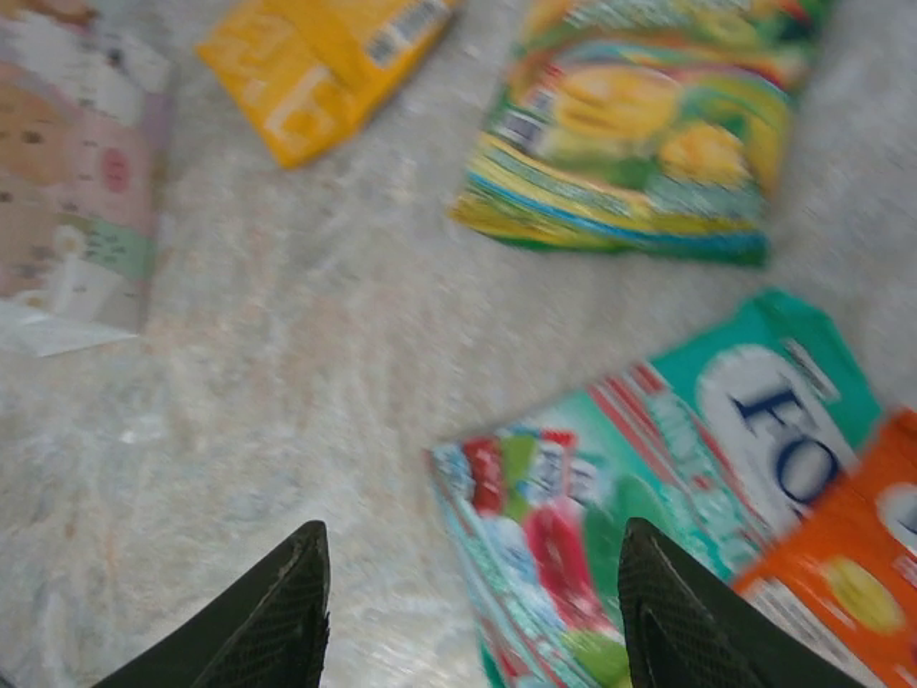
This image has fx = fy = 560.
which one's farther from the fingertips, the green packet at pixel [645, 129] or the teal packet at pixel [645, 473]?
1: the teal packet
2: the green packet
2
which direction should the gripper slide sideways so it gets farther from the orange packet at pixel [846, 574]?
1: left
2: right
1
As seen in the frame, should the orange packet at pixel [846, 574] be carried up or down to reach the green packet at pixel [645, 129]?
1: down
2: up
2
